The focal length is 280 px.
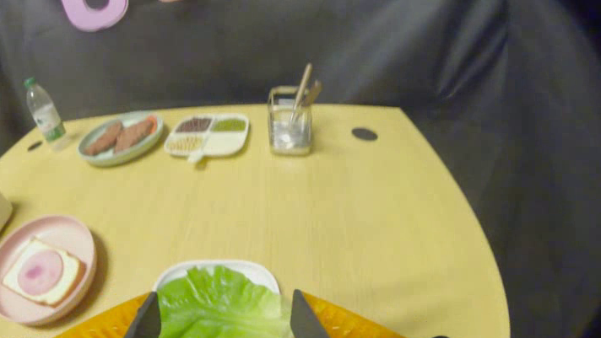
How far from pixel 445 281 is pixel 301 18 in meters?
0.692

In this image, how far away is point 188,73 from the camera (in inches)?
27.63

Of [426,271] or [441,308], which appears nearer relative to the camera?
[441,308]

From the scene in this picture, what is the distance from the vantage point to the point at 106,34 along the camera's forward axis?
580 millimetres

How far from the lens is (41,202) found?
35.1 cm

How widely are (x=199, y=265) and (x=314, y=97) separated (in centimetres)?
31.9

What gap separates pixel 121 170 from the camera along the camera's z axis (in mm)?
447

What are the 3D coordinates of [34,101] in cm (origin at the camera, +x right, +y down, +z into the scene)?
(-60.2, -21.1, 40.7)

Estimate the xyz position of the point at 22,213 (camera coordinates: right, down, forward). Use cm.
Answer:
(-51.7, 8.7, 31.8)

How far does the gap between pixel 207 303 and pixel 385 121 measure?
60.4cm

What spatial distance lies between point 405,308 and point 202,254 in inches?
10.17

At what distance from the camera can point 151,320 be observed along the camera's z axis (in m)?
0.103

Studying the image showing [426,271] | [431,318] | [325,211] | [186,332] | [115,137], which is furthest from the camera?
[115,137]

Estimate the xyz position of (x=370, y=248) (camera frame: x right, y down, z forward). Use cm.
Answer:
(9.5, 11.2, 33.6)

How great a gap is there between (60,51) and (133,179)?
68.1 centimetres

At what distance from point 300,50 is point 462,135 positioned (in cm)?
55.7

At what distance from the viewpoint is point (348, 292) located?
27.8 centimetres

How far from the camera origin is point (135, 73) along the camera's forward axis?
2.234 feet

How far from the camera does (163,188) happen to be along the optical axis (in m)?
0.412

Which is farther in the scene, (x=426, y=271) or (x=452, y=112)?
(x=452, y=112)

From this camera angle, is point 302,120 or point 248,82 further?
point 248,82

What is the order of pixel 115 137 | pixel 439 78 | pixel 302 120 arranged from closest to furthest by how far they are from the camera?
pixel 302 120 < pixel 115 137 < pixel 439 78

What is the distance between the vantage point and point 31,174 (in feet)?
1.383
